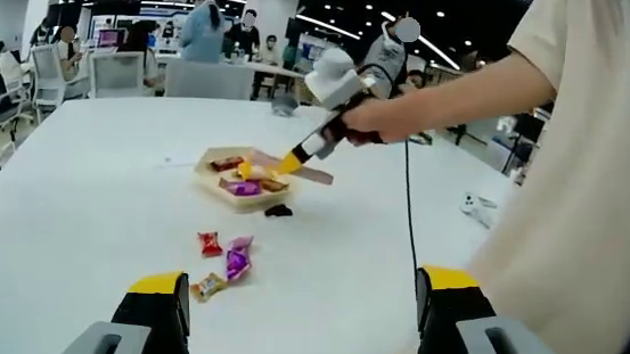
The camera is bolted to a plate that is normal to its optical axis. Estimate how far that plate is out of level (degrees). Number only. 63
